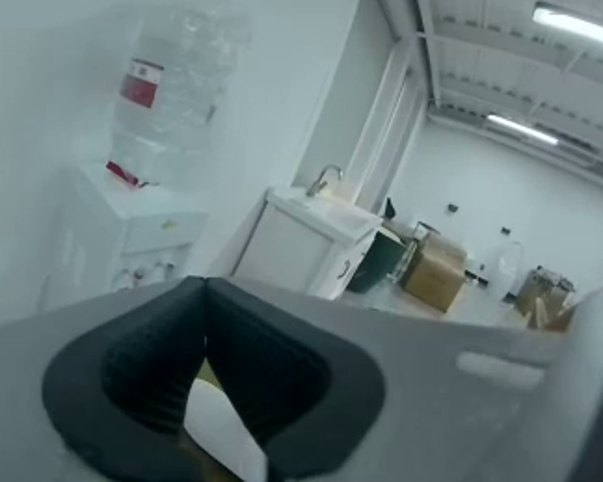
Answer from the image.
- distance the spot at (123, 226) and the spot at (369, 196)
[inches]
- Looks like 158.0 inches.
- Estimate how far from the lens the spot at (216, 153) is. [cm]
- It's 105.9 centimeters away.
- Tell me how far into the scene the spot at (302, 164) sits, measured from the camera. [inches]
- Its depth is about 83.6 inches.
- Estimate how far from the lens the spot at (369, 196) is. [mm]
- Depth: 4251 millimeters.
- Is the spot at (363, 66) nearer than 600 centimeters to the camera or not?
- Yes
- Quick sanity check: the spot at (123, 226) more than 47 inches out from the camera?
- No
